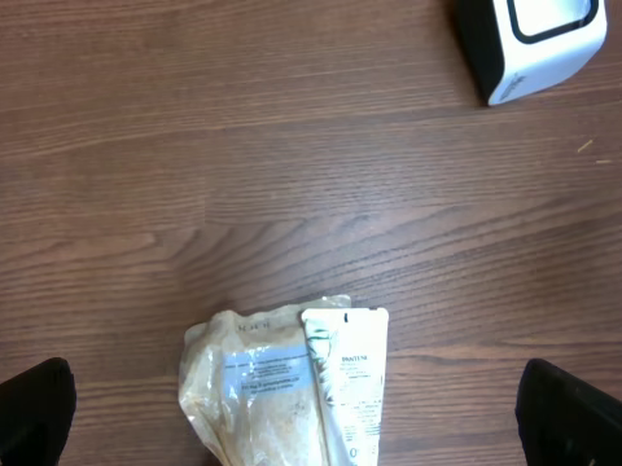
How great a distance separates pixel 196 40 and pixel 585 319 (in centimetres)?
42.7

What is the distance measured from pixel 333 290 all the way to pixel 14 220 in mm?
286

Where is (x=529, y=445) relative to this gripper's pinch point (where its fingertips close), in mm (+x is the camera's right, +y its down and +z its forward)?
(50, 9, -8)

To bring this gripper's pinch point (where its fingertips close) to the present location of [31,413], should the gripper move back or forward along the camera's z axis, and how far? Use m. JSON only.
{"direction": "back", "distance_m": 0.018}

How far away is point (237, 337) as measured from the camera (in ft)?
1.139

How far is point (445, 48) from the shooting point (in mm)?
397

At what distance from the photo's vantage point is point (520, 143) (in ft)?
1.280

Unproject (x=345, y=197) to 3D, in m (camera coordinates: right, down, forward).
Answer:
(0.030, -0.031, 0.374)

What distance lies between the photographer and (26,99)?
1.210 ft

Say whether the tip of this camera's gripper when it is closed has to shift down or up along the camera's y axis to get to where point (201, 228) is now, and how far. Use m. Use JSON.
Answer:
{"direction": "up", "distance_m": 0.038}

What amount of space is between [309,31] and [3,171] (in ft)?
1.000

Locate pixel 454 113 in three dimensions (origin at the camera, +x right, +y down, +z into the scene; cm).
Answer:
(13.0, -10.9, 39.0)

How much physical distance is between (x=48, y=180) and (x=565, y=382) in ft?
1.326

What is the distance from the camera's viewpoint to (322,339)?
1.083 feet

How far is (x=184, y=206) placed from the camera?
1.196ft

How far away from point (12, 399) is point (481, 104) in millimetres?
410

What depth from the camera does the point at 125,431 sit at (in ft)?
1.109

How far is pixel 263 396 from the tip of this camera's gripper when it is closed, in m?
0.248

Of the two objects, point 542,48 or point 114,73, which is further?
point 114,73

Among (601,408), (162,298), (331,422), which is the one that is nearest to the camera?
(601,408)

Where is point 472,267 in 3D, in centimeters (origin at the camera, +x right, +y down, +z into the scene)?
(14.0, 3.0, 37.3)

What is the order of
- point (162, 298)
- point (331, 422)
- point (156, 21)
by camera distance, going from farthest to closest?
point (156, 21), point (162, 298), point (331, 422)

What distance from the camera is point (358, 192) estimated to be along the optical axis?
1.231 ft

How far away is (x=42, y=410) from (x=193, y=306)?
0.280m

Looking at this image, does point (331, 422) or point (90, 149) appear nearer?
point (331, 422)

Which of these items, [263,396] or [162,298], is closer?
[263,396]

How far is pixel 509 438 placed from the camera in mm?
89
